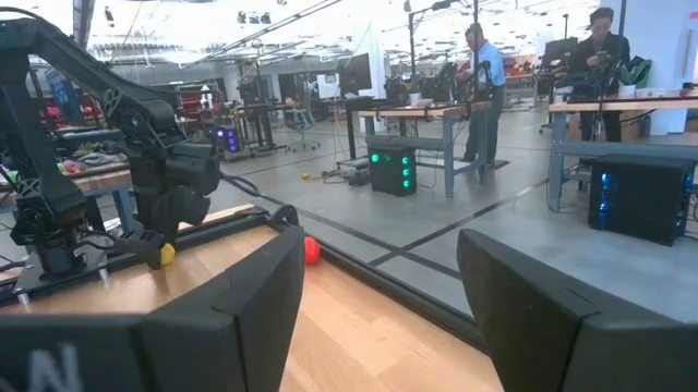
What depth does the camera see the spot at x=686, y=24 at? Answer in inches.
The depth is 112.6 inches.

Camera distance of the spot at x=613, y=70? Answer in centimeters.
Its depth is about 269.9 centimeters.

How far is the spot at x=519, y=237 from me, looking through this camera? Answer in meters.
Looks like 2.357 meters.

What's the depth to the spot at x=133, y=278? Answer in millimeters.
The depth is 606 millimeters.

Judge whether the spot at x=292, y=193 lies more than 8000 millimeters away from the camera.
no

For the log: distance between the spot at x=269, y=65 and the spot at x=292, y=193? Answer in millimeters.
About 2202 millimeters.

